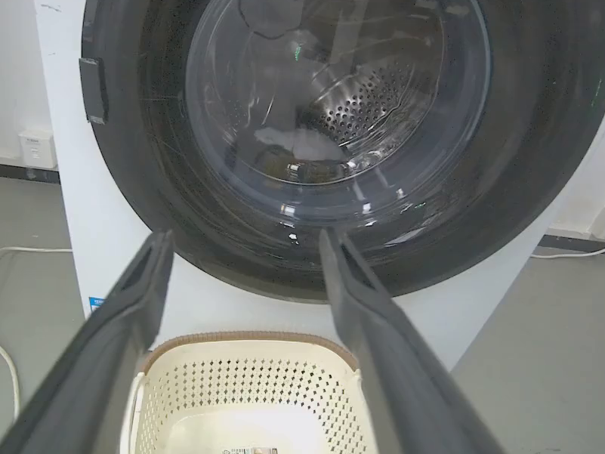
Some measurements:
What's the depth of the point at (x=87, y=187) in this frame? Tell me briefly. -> The camera is separated from the point at (x=87, y=187) by 0.422 m.
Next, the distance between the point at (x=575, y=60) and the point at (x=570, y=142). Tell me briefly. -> The point at (x=570, y=142) lies at a distance from the point at (x=575, y=60) of about 0.074 m.
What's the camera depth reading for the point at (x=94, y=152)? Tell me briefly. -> The range from the camera to the point at (x=94, y=152) is 0.396 m.
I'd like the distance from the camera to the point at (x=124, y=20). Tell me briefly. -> Relative to the camera, the point at (x=124, y=20) sits at a depth of 0.306 m.
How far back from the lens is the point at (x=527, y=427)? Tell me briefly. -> The estimated depth of the point at (x=527, y=427) from the camera is 0.681 m.
